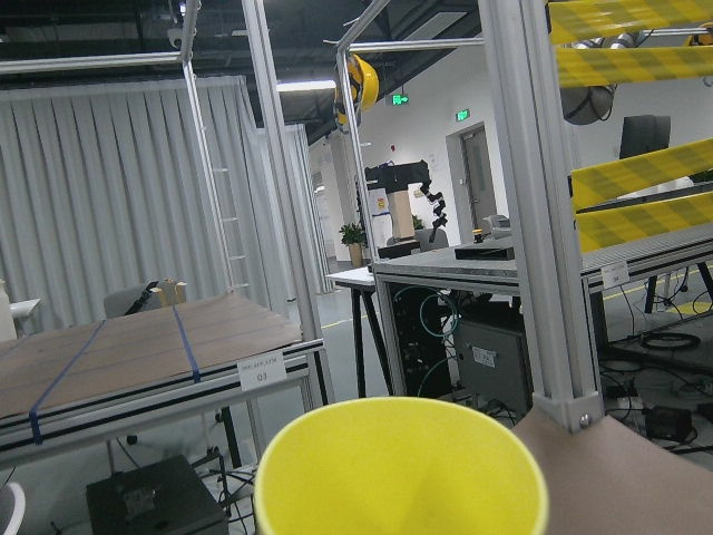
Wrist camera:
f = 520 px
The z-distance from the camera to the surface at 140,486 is 1.515 m.
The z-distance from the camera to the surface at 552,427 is 0.356 m.
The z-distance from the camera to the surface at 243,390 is 0.891 m.
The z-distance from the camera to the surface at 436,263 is 1.835 m.
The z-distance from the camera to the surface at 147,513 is 1.354 m.
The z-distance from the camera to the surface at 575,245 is 0.356 m.
